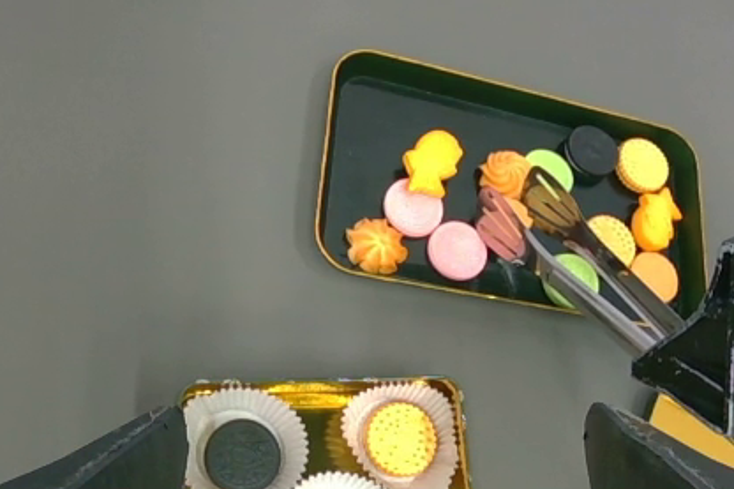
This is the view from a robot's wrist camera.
Question: Moving the cookies which way, left or right, would make it more off-centre in the picture?
Answer: Right.

Question: Tap the dark cookie at pixel [242, 458] on its left side, camera view. Does the dark cookie at pixel [242, 458] end up closer or farther, relative to the cookies?
Answer: Closer.

Question: Dragging the mouse pointer from the dark cookie at pixel [242, 458] to the orange cookie at pixel [401, 435] in this image, which way would it move, left or right?
Answer: Right.

